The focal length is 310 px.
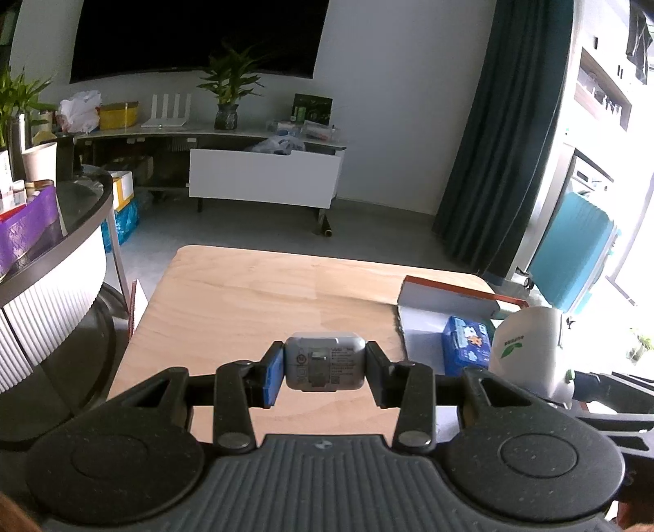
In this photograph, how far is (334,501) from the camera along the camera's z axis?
0.150 feet

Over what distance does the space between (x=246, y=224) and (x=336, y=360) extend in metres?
1.278

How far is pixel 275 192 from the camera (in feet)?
3.693

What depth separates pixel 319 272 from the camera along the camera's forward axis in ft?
1.514

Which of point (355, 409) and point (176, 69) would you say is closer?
point (355, 409)

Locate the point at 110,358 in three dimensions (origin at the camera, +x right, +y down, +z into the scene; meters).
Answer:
(-0.539, 0.184, 0.610)

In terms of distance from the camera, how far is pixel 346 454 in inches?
2.26

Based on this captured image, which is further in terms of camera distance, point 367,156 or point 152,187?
point 367,156

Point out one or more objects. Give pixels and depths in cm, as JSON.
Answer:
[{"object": "yellow box", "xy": [118, 115], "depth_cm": 98.5}, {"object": "dark floor-length curtain", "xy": [491, 164], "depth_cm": 118.8}, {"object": "potted plant", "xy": [227, 98], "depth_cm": 105.9}, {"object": "pale wooden table", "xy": [266, 299], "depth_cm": 39.2}, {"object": "long low media console", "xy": [262, 180], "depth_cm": 109.1}]

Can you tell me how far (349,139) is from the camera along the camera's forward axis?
141.9 cm

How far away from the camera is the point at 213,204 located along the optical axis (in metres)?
1.413

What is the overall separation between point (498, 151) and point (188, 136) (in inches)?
51.18

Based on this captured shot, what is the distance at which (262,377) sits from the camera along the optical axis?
0.100 meters

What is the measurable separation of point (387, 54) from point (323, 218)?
88.8 cm

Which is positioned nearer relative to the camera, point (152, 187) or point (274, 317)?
point (274, 317)

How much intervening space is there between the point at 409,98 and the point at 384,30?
38.7cm

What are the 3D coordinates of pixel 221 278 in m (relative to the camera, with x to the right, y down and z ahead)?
(-0.147, -0.007, 0.410)

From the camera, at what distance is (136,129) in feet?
3.338
